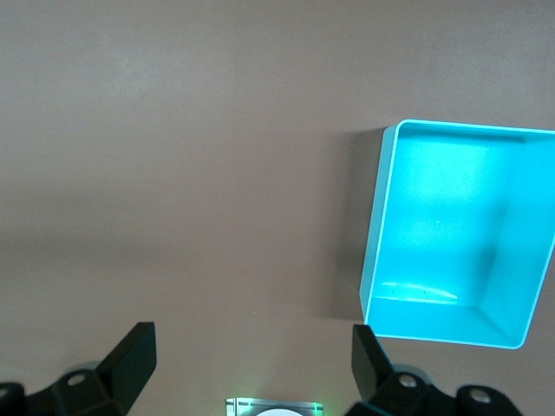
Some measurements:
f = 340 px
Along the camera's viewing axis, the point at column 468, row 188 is 54.4cm out.
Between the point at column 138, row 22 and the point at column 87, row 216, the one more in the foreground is the point at column 138, row 22.
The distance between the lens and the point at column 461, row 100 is 51.0cm.
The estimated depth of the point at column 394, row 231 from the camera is 57.0cm.
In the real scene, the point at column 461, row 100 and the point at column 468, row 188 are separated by 14.1cm, point to point.
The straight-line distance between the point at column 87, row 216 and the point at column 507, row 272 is 71.8cm.
